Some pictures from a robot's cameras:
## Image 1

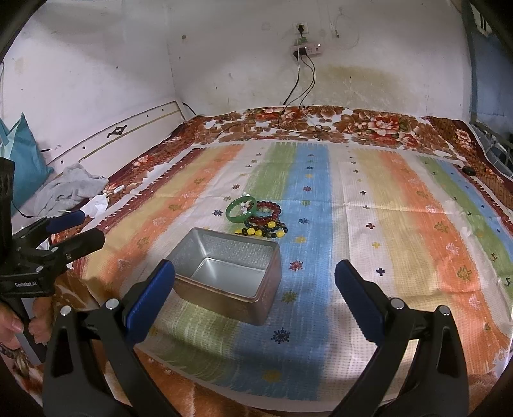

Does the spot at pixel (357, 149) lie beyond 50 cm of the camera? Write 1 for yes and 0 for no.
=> 1
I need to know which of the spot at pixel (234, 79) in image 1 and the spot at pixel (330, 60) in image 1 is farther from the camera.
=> The spot at pixel (234, 79) in image 1.
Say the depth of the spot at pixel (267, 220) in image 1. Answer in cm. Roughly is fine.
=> 39 cm.
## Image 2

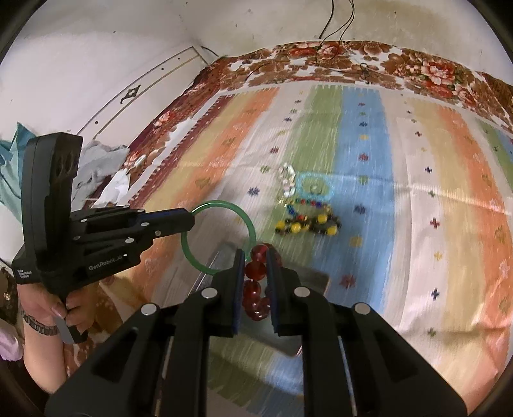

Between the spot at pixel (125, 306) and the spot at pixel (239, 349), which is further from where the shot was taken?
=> The spot at pixel (125, 306).
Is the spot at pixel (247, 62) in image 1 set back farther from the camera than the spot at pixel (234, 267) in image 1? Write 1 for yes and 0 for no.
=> 1
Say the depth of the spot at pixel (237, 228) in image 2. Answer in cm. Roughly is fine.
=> 33 cm.
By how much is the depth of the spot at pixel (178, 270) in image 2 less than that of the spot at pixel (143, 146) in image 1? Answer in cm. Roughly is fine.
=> 71 cm.
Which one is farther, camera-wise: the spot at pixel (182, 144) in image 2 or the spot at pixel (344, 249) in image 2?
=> The spot at pixel (182, 144) in image 2.
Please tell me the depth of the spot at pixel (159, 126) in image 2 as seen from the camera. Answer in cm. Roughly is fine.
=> 72 cm.
